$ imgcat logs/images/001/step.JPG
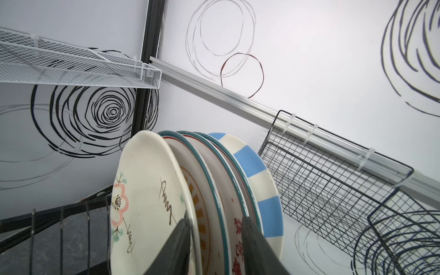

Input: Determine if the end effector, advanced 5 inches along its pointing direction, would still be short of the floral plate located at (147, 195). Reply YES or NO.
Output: NO.
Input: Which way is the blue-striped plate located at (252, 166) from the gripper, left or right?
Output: Right.
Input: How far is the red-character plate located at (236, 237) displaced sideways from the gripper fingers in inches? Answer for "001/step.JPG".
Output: Right by 0.7 inches.
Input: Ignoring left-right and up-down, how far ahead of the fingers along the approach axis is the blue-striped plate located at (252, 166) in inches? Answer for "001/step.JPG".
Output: About 3.5 inches.
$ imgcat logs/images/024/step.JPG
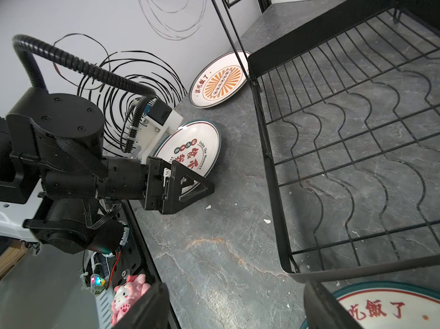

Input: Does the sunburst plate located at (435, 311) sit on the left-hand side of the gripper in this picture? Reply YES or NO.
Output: NO.
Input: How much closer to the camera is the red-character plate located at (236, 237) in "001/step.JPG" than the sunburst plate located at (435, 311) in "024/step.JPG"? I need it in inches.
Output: 2.4 inches.
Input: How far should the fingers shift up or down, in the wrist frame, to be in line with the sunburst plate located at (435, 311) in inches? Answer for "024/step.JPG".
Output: Down by 3.7 inches.
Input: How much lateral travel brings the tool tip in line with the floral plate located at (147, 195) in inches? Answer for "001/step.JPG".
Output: Left by 2.7 inches.
